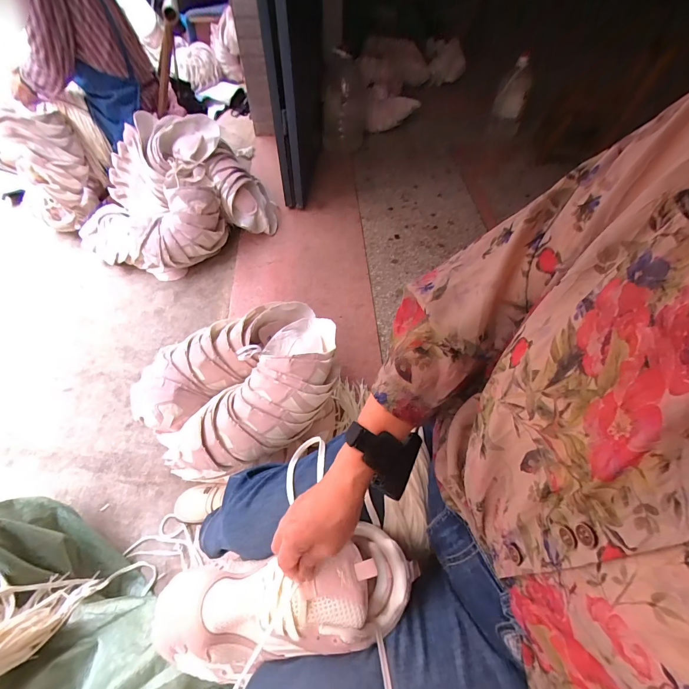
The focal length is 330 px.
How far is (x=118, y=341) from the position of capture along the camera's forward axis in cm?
113.2

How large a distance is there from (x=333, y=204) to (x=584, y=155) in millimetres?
1230

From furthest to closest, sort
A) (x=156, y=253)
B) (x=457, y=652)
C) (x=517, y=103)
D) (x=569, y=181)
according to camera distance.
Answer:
(x=517, y=103), (x=156, y=253), (x=457, y=652), (x=569, y=181)

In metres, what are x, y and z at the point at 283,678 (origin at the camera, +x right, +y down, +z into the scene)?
(-0.059, 0.325, 0.324)

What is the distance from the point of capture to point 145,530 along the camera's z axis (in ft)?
2.644

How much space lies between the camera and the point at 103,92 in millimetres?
1210

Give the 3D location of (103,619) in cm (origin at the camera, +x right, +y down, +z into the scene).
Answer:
(-43.3, 49.5, 59.9)

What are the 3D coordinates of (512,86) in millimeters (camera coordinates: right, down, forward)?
(857, -1321, 1701)

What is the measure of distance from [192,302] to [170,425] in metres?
0.665

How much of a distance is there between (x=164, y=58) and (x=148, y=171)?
41.6 cm

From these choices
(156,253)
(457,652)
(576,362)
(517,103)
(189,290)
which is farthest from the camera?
(517,103)

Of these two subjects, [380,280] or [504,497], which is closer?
[504,497]

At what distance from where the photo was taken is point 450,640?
33.6cm

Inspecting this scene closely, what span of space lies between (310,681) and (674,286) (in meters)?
0.427

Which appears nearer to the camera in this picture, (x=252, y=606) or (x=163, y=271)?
(x=252, y=606)

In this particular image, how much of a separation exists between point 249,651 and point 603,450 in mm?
387

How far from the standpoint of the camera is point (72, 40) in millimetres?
1095

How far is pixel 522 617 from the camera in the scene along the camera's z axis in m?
0.241

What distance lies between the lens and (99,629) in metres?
0.601

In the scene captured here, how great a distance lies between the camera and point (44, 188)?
123.6 centimetres

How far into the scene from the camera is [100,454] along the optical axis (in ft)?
2.996

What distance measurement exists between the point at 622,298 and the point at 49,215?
70.82 inches
